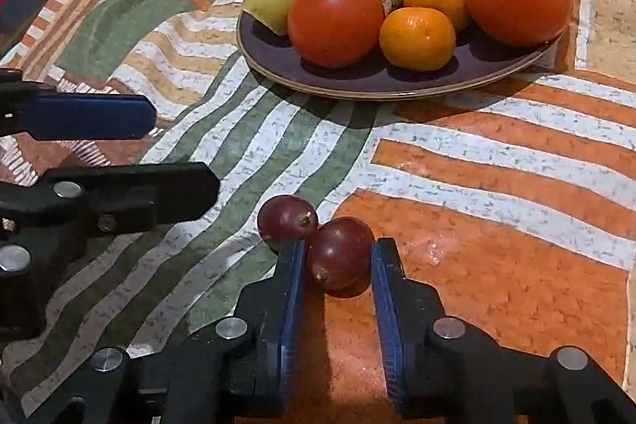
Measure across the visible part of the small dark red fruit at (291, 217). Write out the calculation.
True size ≈ 2.0 cm
Endpoints: (258, 229), (314, 210)
Size in pixels = √((314 − 258)² + (229 − 210)²) = 59 px
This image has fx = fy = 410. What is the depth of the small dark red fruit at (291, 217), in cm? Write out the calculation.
Distance = focal length × true size ÷ size in pixels = 410 × 2.0 ÷ 59 = 13.9 cm
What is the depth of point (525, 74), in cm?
17.0
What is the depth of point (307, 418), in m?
0.094
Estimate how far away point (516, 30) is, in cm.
15.4
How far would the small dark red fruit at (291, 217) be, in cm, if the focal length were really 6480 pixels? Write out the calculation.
Distance = focal length × true size ÷ size in pixels = 6480 × 2.0 ÷ 59 = 219.7 cm
